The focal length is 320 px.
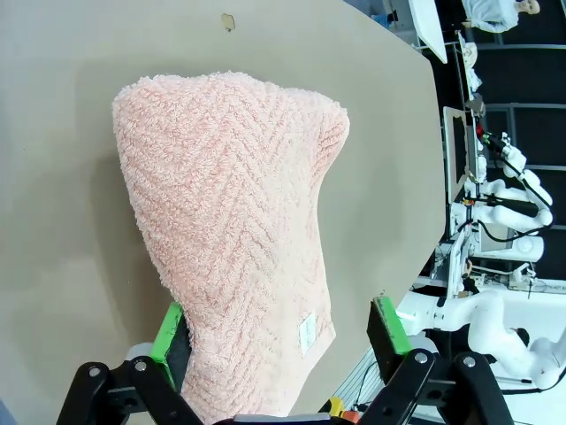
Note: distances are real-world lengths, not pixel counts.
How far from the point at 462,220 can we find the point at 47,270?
7.100 ft

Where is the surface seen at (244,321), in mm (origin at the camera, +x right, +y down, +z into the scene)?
(-17, 48, 141)

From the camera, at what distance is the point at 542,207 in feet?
5.041

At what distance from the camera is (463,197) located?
2.183 meters

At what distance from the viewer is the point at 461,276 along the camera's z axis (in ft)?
7.564

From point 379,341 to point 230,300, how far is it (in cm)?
6.4

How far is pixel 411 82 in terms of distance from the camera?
701 mm

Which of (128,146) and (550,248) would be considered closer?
(128,146)

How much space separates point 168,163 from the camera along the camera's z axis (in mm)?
112

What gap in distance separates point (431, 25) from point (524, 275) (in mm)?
2427

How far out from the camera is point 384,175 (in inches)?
21.72

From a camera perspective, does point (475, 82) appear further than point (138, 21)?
Yes

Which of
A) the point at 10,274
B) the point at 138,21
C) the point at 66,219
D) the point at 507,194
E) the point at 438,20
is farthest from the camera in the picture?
the point at 507,194

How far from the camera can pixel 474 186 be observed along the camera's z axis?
2.490m

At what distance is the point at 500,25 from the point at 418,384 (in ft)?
11.099

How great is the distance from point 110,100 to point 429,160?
0.839 metres

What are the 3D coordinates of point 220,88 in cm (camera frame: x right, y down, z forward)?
(-2.4, -5.1, 11.8)

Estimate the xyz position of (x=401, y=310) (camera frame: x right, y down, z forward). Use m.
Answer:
(0.396, 0.310, 0.993)

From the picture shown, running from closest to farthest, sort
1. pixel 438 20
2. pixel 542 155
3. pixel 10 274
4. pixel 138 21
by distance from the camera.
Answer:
pixel 10 274 → pixel 138 21 → pixel 438 20 → pixel 542 155

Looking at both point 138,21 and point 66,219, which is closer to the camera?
point 66,219

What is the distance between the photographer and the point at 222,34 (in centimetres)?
24.9

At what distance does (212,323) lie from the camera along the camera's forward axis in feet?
0.427

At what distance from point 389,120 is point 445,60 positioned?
1071 mm
